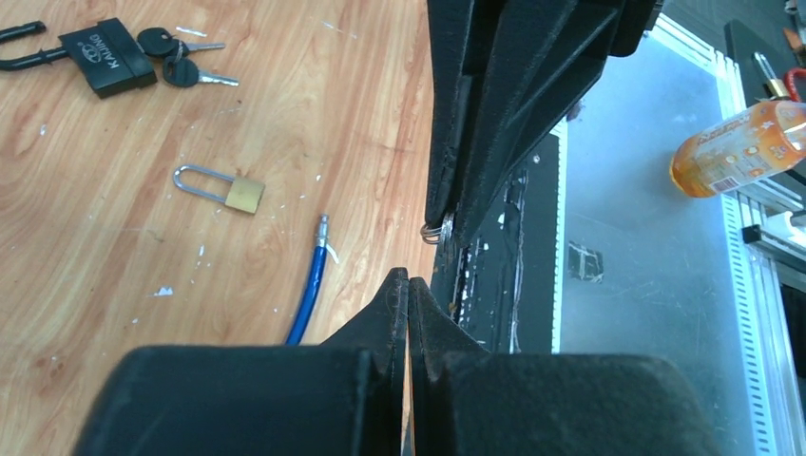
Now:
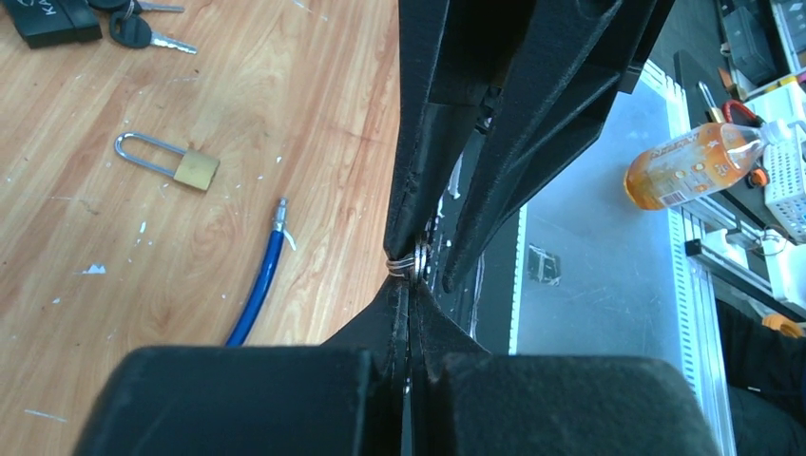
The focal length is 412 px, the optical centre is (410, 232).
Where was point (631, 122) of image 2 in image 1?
[676, 105]
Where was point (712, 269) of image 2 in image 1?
[775, 255]
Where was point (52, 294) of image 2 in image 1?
[131, 315]
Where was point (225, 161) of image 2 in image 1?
[270, 183]
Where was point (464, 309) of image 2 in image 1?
[504, 311]
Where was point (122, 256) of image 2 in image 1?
[185, 278]
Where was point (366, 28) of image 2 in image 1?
[394, 41]
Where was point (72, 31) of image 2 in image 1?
[133, 80]
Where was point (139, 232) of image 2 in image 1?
[198, 255]
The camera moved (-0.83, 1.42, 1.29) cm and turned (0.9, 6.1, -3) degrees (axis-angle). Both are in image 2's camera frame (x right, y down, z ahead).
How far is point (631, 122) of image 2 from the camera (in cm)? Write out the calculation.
Same point in image 1: (676, 105)
Lens distortion: small
With the camera's turn undone = (676, 105) rotated by (-0.9, -6.1, 3) degrees = (622, 131)
Shift in x = 622 - 631 = -9 px, too small to triangulate
Estimated depth ≈ 75.5 cm
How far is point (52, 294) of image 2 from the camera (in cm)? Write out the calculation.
Same point in image 1: (131, 315)
Lens distortion: small
With the camera's turn undone = (131, 315) rotated by (-0.9, -6.1, 3) degrees = (56, 312)
Shift in y = 312 - 294 = 18 px
Pixels from centre = 312 - 232 = 80 px
Depth = (focal length · move down - pixels from centre · move ahead) / shift = (412 · 1.42 - 80 · 1.29) / 18 = (585.04 - 103.2) / 18 = 481.84 / 18 = 26.8 cm
